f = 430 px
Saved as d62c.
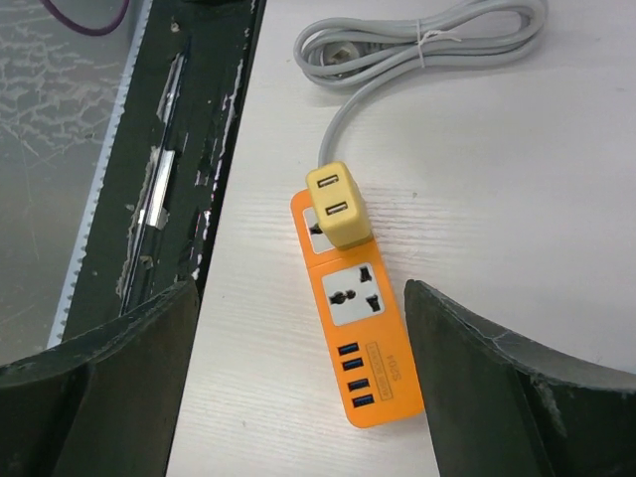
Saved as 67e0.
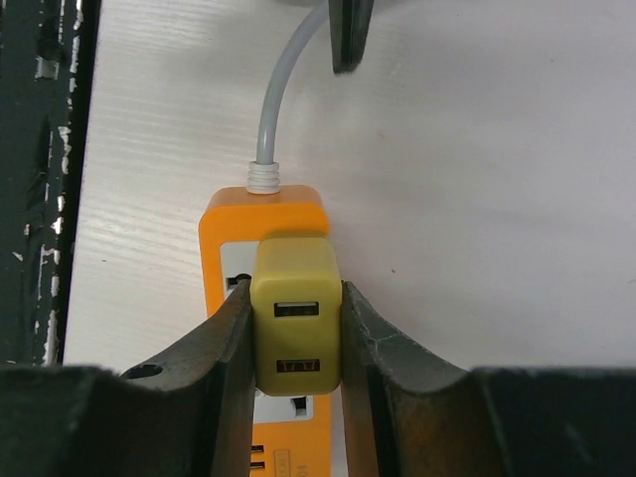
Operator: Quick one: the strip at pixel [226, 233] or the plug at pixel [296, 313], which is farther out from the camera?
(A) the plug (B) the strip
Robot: (B) the strip
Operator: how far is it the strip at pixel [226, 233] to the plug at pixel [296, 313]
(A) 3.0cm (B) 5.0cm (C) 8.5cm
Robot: (B) 5.0cm
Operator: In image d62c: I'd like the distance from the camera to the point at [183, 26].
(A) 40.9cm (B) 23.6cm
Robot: (A) 40.9cm
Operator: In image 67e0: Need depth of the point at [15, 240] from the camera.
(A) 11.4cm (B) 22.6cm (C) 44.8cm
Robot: (B) 22.6cm
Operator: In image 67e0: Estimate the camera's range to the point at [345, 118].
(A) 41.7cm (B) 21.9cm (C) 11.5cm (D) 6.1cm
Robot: (B) 21.9cm
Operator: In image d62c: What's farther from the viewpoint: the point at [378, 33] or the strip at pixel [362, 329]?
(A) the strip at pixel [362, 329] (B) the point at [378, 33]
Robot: (B) the point at [378, 33]
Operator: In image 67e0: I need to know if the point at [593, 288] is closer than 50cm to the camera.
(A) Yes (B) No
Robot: (A) Yes
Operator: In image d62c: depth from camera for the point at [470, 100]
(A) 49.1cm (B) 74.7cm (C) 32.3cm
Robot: (C) 32.3cm
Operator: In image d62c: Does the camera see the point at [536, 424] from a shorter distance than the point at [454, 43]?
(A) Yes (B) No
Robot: (A) Yes
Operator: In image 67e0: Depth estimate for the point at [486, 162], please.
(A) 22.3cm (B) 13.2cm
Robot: (A) 22.3cm
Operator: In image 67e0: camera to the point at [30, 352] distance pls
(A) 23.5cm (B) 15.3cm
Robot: (A) 23.5cm
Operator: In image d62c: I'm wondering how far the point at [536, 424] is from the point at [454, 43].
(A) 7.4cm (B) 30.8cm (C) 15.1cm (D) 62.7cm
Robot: (B) 30.8cm
